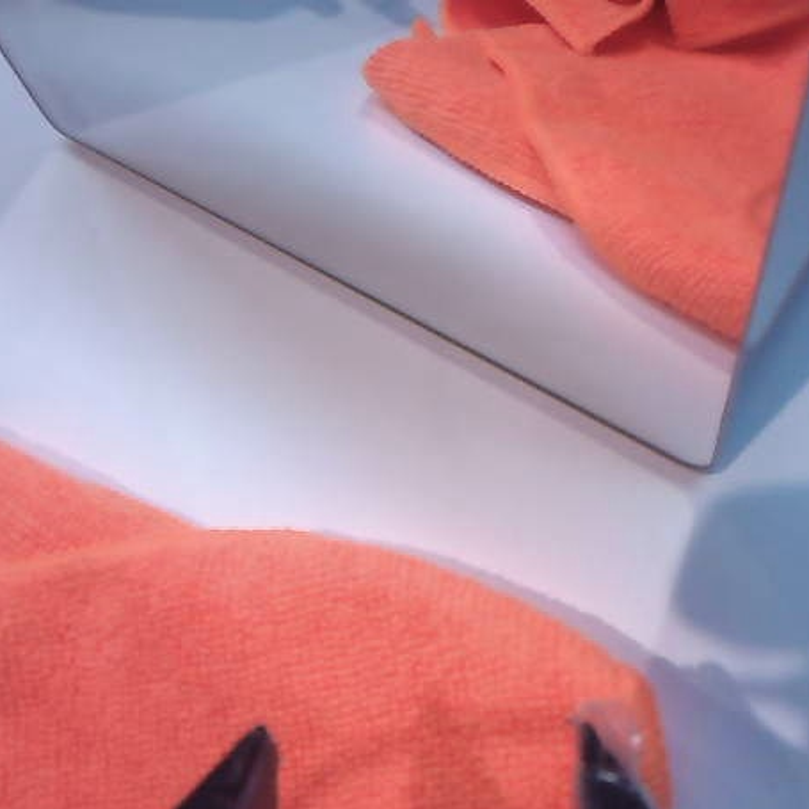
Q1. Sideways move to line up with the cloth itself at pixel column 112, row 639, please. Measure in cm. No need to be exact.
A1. left 7

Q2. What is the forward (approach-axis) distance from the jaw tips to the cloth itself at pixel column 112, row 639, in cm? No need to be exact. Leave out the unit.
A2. 5

